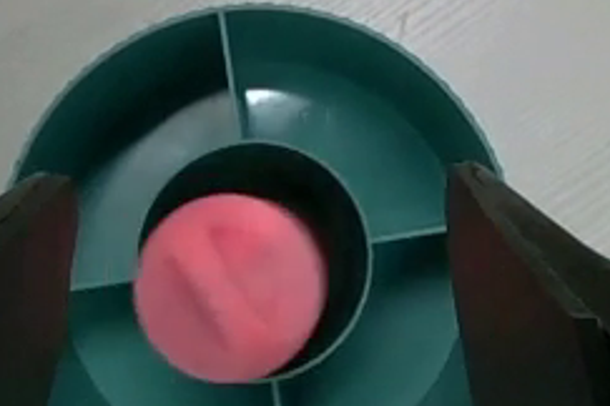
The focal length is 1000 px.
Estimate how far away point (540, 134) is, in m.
0.380
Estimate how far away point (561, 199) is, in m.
0.375
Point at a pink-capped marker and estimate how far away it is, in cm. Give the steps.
Location: (229, 289)
Opposite edges: (134, 288), (325, 288)
Span in the image = 325 - 134 = 191 px
Real span ≈ 4.4 cm
Distance from the camera = focal length * real span / span in the image = 1000 * 4.4 / 191 = 23.0 cm
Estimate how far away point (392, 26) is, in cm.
38.9
